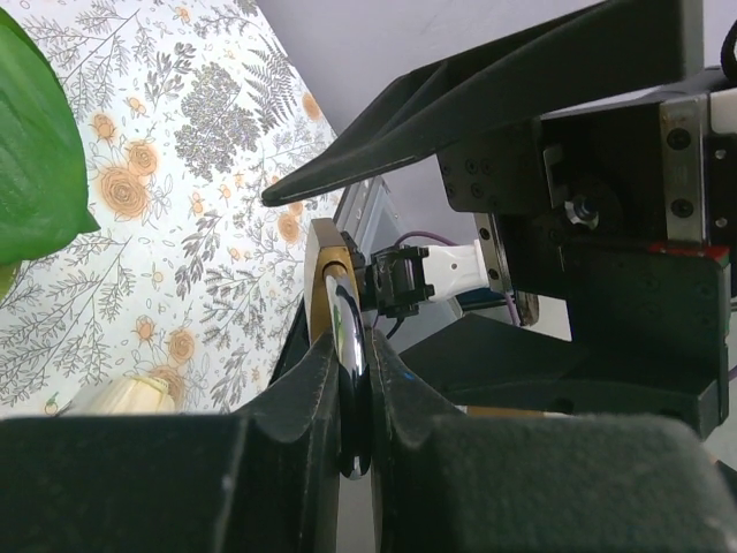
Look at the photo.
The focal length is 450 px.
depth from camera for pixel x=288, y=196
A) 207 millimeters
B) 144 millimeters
B
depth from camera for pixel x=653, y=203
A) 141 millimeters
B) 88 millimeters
A
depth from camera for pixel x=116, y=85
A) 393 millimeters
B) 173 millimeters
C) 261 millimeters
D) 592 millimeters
A
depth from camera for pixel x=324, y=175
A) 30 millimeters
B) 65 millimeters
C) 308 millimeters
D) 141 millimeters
D
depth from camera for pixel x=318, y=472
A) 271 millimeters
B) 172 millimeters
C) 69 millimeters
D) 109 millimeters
C
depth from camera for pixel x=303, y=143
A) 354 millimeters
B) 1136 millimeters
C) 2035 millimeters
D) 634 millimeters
D
